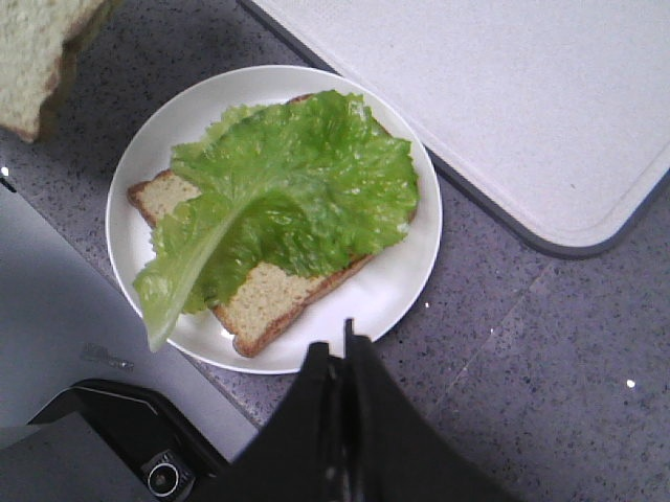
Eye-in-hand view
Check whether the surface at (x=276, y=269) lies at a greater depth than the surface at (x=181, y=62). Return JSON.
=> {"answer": false}
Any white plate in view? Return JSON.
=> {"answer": true}
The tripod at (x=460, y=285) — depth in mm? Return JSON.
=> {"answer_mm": null}
